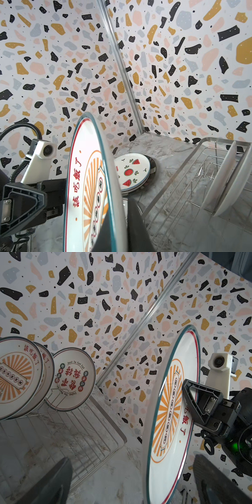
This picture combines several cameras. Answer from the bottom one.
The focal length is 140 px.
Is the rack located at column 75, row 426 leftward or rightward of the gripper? left
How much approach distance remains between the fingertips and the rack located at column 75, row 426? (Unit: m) 0.296 m
